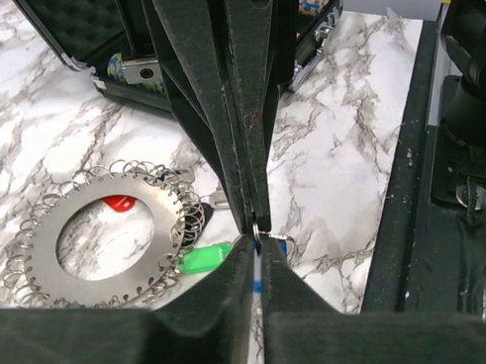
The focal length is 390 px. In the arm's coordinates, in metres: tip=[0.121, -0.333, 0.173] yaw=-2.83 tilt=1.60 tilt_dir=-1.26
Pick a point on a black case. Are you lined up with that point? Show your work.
Black case: at (68, 3)
Spot straight below the gripper: (258, 247)
Error right in the image ≈ -0.236 m
Error up in the image ≈ 0.374 m
Image right, in the arm's axes = (cos(yaw), sin(yaw)) = (cos(-2.83), sin(-2.83)) = (-0.952, -0.307)
Image up, in the arm's axes = (-sin(yaw), cos(yaw)) = (0.307, -0.952)
Move = error right · image right + error up · image up = -0.236 · (-0.952, -0.307) + 0.374 · (0.307, -0.952) = (0.339, -0.284) m
Target = tip + move = (0.121, -0.333) + (0.339, -0.284) = (0.460, -0.617) m
Length of the move = √(0.339² + (-0.284)²) = 0.442 m
Lined up (within 0.02 m)? 0.442 ≥ 0.02, so no
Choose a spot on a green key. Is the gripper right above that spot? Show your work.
Green key: at (200, 260)
Spot straight below the gripper: (258, 247)
Error right in the image ≈ -0.064 m
Error up in the image ≈ 0.089 m, after correcting for the viewing angle (in raw pixels, the point is below the landing spot)
Image right, in the arm's axes = (cos(yaw), sin(yaw)) = (cos(-2.83), sin(-2.83)) = (-0.952, -0.307)
Image up, in the arm's axes = (-sin(yaw), cos(yaw)) = (0.307, -0.952)
Move = error right · image right + error up · image up = -0.064 · (-0.952, -0.307) + 0.089 · (0.307, -0.952) = (0.088, -0.065) m
Target = tip + move = (0.121, -0.333) + (0.088, -0.065) = (0.209, -0.398) m
Length of the move = √(0.088² + (-0.065)²) = 0.109 m
Lined up (within 0.02 m)? 0.109 ≥ 0.02, so no
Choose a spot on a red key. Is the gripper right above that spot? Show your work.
Red key: at (119, 203)
Spot straight below the gripper: (258, 247)
Error right in the image ≈ -0.149 m
Error up in the image ≈ 0.153 m
Image right, in the arm's axes = (cos(yaw), sin(yaw)) = (cos(-2.83), sin(-2.83)) = (-0.952, -0.307)
Image up, in the arm's axes = (-sin(yaw), cos(yaw)) = (0.307, -0.952)
Move = error right · image right + error up · image up = -0.149 · (-0.952, -0.307) + 0.153 · (0.307, -0.952) = (0.189, -0.100) m
Target = tip + move = (0.121, -0.333) + (0.189, -0.100) = (0.310, -0.433) m
Length of the move = √(0.189² + (-0.100)²) = 0.214 m
Lined up (within 0.02 m)? 0.214 ≥ 0.02, so no
